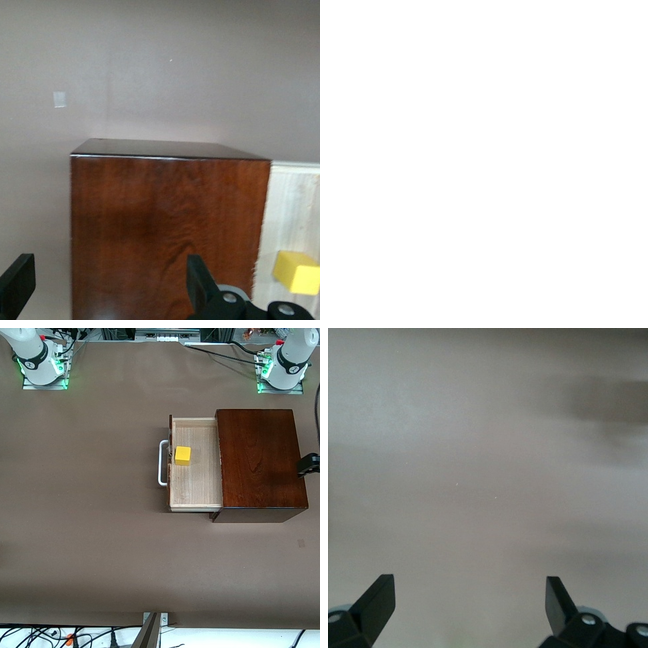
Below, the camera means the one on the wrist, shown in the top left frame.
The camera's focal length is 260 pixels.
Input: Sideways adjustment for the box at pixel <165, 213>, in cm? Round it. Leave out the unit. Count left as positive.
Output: -6
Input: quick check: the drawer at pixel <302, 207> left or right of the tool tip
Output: right
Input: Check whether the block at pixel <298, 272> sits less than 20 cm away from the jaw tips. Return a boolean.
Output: False
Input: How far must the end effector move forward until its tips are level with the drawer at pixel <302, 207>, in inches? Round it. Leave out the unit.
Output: 11
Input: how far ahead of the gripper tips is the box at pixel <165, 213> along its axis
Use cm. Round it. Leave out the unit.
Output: 17
